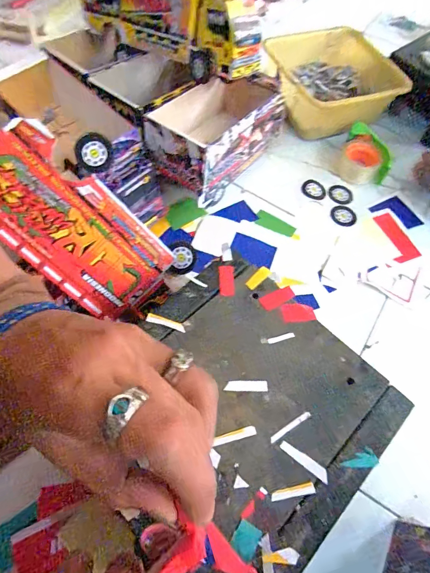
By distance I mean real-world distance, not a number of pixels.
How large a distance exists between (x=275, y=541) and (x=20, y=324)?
0.281 metres

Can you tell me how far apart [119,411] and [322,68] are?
3.377ft

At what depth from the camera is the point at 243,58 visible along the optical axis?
605 mm

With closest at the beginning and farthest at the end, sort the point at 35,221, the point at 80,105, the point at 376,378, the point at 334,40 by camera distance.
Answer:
the point at 376,378
the point at 35,221
the point at 80,105
the point at 334,40

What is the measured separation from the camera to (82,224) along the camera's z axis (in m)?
0.455

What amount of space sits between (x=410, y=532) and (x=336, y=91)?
2.982ft

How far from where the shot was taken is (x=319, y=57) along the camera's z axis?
2.950 ft

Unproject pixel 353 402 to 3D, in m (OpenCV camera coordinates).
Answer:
(0.144, 0.121, 0.370)

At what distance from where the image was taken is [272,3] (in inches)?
45.19

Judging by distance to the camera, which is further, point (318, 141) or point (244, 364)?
point (318, 141)

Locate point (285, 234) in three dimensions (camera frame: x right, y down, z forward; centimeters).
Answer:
(14.4, -10.5, 72.5)

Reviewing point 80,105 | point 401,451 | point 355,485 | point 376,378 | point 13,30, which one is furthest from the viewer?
point 13,30

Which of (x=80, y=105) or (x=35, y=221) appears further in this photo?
(x=80, y=105)

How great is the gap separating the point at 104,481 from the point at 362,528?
0.481 meters

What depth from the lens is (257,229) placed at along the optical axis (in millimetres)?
725

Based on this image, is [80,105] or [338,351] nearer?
[338,351]

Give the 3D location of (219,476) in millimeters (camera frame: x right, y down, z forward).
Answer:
(5, 178, 333)

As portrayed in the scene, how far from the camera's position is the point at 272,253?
2.317ft

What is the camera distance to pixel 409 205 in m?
0.766

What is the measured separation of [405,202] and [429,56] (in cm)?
35.7

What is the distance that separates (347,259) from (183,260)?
351 millimetres

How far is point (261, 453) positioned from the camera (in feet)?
1.129

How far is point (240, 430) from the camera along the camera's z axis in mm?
352
